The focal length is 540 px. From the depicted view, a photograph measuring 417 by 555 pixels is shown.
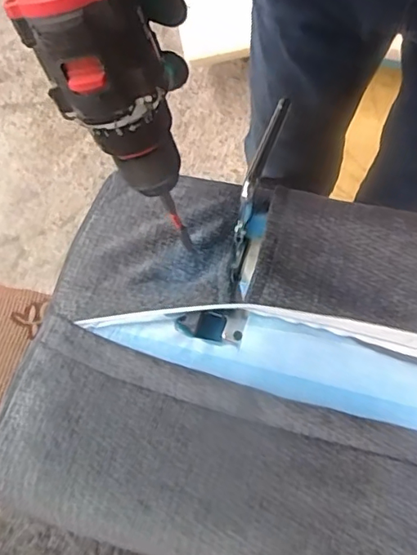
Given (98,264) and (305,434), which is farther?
(98,264)

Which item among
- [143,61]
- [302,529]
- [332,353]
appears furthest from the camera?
[332,353]

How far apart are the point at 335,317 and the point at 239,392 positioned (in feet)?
0.31

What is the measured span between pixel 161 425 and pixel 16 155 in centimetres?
110.7

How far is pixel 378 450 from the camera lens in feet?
1.26

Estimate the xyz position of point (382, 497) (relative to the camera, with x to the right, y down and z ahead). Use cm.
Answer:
(11.9, 14.8, 37.0)

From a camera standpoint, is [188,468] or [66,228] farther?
[66,228]

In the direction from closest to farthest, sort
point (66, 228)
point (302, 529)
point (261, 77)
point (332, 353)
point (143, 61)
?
point (143, 61) → point (302, 529) → point (332, 353) → point (261, 77) → point (66, 228)

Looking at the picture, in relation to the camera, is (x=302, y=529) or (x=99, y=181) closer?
(x=302, y=529)

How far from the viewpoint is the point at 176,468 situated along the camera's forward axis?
1.298ft

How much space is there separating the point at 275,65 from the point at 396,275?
311mm

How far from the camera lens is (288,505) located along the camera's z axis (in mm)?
378

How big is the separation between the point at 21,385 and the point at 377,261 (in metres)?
0.30

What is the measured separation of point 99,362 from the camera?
1.386ft

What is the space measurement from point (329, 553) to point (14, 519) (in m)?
0.27

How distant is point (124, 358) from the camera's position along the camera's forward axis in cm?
41.4

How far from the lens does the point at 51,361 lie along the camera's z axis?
43.3 cm

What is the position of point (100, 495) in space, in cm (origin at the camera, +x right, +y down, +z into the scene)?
(-7.3, 15.0, 39.9)

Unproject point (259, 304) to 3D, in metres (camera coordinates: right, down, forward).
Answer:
(0.041, 0.020, 0.420)

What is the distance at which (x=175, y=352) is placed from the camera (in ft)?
1.41

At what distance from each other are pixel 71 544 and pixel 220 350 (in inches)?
8.28

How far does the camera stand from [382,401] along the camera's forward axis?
1.326ft

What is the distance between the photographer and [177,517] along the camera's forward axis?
1.272ft
